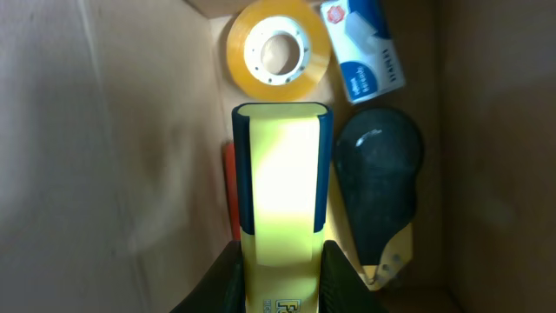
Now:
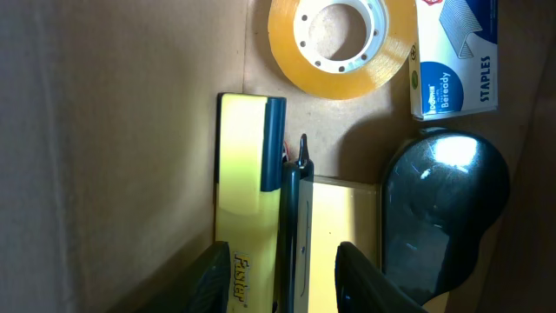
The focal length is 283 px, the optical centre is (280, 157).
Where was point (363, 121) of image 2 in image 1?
hidden
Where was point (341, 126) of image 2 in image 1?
hidden
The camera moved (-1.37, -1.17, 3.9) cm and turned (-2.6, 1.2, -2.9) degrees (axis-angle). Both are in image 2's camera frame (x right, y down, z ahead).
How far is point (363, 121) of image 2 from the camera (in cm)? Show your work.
Match in image 1: hidden, so can't triangulate
Depth by eye: about 12.9 cm
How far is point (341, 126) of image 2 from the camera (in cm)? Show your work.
Match in image 1: hidden, so can't triangulate
Depth by eye: about 13.0 cm
